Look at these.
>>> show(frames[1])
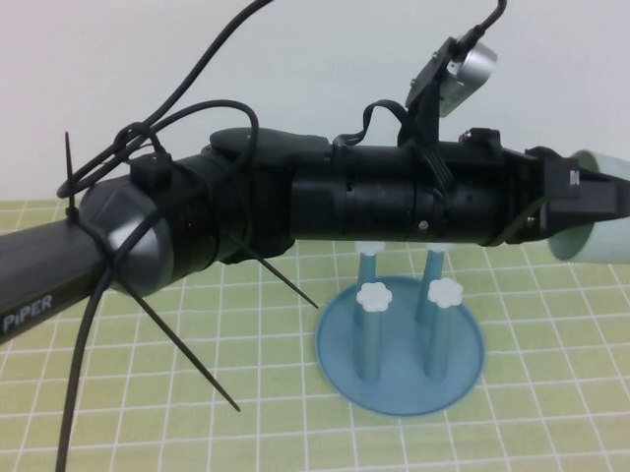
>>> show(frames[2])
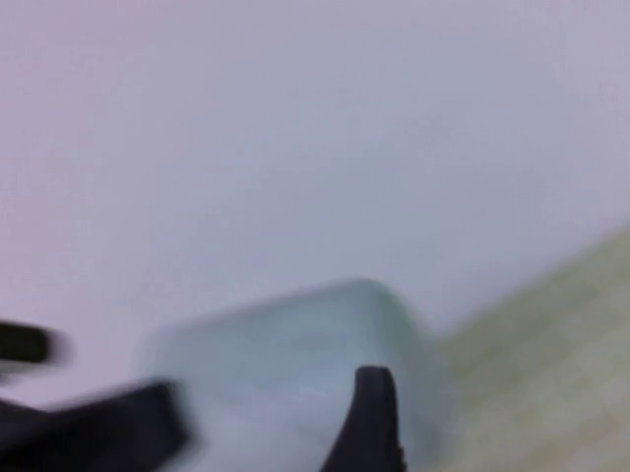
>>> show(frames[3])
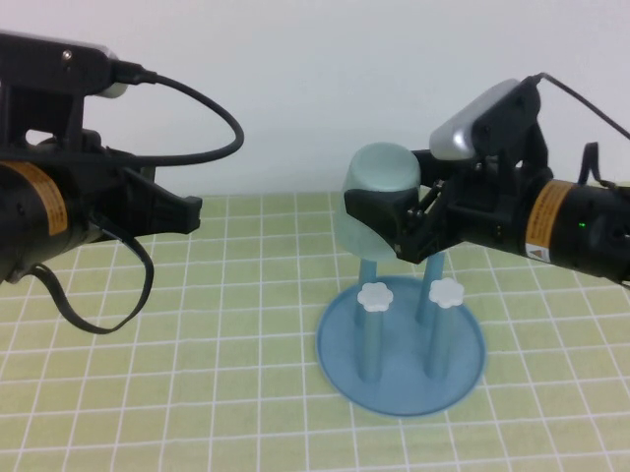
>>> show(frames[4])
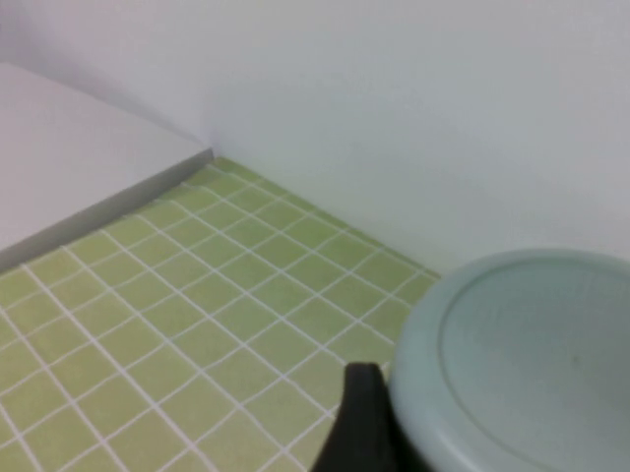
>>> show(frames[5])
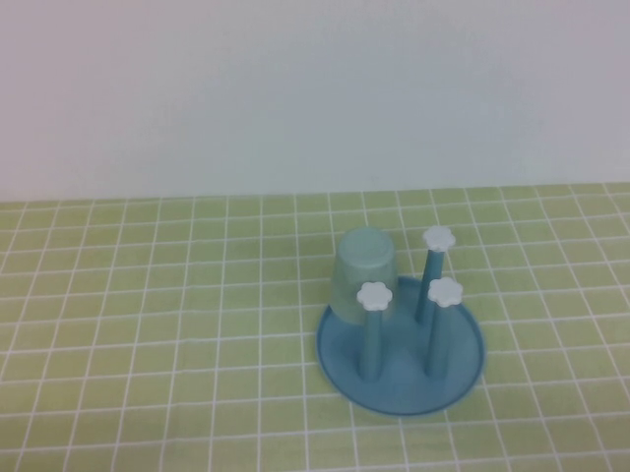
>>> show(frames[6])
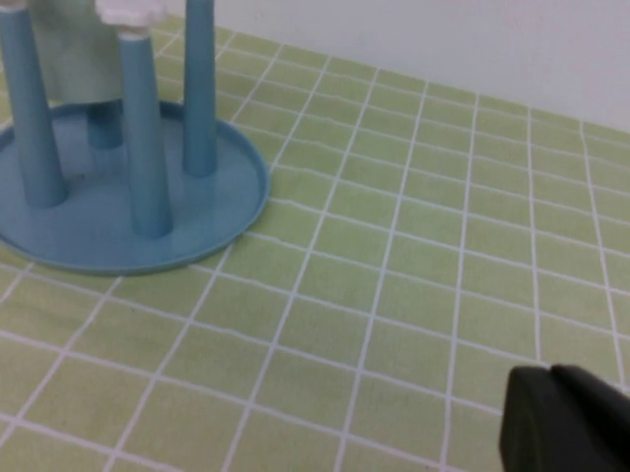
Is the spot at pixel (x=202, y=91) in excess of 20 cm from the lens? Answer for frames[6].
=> Yes.
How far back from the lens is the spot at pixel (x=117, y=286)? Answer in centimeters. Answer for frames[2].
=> Roughly 60.3 cm.
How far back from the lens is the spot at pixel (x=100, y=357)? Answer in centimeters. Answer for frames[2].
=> Roughly 65.6 cm.
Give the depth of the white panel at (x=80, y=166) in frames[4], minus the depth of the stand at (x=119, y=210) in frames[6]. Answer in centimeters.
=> 39.0 cm.
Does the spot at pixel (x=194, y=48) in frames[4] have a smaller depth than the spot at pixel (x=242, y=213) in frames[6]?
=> No.
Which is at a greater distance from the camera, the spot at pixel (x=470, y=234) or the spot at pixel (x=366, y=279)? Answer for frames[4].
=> The spot at pixel (x=366, y=279).
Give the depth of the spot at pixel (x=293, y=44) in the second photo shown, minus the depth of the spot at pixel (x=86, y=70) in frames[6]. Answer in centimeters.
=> 10.6 cm.
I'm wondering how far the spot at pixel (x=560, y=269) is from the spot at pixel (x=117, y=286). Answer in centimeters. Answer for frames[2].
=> Roughly 43.4 cm.
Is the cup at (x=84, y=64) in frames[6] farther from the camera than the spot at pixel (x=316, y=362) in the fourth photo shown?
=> No.
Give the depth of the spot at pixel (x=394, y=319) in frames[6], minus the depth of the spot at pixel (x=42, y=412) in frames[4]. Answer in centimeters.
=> -10.8 cm.
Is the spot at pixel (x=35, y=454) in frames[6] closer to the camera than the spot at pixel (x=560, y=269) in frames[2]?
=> Yes.
